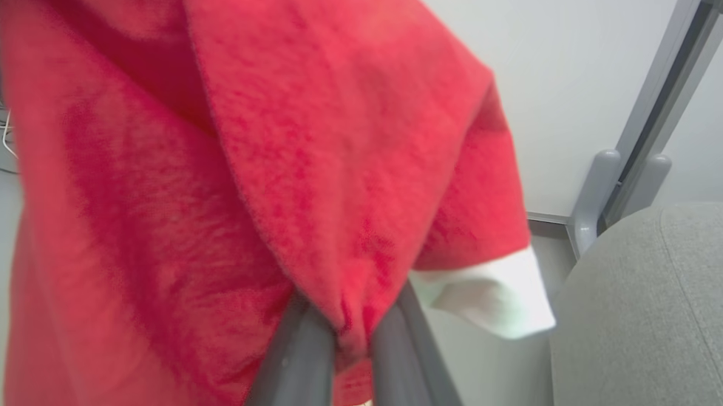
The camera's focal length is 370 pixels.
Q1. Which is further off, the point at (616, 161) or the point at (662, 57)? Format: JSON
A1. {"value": "point at (616, 161)"}

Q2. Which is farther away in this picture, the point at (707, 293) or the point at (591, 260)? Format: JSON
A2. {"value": "point at (591, 260)"}

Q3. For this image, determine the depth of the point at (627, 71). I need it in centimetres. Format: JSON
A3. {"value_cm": 54.1}

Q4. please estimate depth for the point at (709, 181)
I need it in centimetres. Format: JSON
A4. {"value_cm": 61.6}

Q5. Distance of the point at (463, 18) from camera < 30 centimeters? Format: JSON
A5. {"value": false}

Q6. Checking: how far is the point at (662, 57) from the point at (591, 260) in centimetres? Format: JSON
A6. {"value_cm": 35.0}

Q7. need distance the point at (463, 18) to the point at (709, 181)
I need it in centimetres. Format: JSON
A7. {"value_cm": 52.3}

